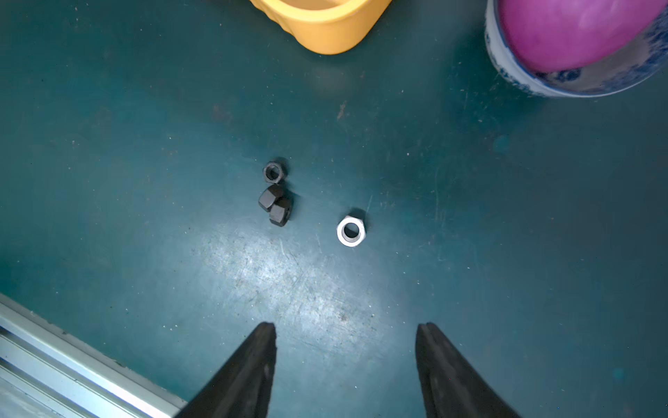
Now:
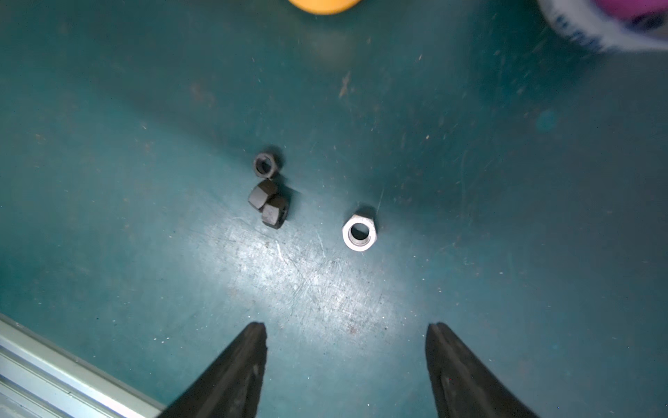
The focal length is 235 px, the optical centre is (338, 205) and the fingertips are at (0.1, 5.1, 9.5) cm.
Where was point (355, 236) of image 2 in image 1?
[347, 235]
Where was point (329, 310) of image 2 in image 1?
[323, 300]
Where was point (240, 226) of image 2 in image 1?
[248, 224]
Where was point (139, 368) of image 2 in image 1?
[147, 354]
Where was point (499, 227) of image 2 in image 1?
[466, 229]
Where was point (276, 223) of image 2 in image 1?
[281, 221]
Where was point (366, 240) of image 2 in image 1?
[356, 238]
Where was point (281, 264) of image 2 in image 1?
[283, 258]
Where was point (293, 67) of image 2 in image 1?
[300, 94]
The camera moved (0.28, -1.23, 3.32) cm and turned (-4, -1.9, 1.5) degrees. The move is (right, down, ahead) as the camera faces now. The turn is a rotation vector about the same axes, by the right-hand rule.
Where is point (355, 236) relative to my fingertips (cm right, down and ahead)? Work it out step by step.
Same point in image 1: (347, 235)
Lens distortion: small
Corrected for the turn = (347, 235) rotated by (4, 1.9, -1.5) degrees = (355, 218)
Disparity in y = 218 - 236 = -18 px
Pixels from centre = 218 - 205 = 13 px
Depth = (focal length × move down - pixels from centre × move ahead) / disparity = (235 × (-1.23) - 13 × 3.32) / (-18) = (-289.05 - 43.16) / (-18) = -332.21 / (-18) = 18.5 cm
Right of the camera = (x - centre x) × depth / focal length = (355 - 338) × 18.5 / 235 = 1.3 cm
Down from the camera = (y - centre y) × depth / focal length = (236 - 205) × 18.5 / 235 = 2.4 cm
Offset = (right, down, depth) - fingertips = (1.3, 2.4, 18.5) - (0.1, 5.1, 9.5) = (1.2, -2.7, 9.0) cm
Between the fingers? no
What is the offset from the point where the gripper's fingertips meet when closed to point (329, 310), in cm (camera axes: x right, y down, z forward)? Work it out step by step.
Same point in image 1: (323, 300)
Lens distortion: small
Corrected for the turn = (323, 300) rotated by (4, 1.9, -1.5) degrees = (333, 282)
Disparity in y = 282 - 310 = -28 px
Pixels from centre = 282 - 205 = 77 px
Depth = (focal length × move down - pixels from centre × move ahead) / disparity = (235 × (-1.23) - 77 × 3.32) / (-28) = (-289.05 - 255.64) / (-28) = -544.69 / (-28) = 19.5 cm
Right of the camera ≈ -0.8 cm
Down from the camera ≈ 8.2 cm
Offset = (right, down, depth) - fingertips = (-0.8, 8.2, 19.5) - (0.1, 5.1, 9.5) = (-0.9, 3.1, 10.0) cm
Between the fingers? no
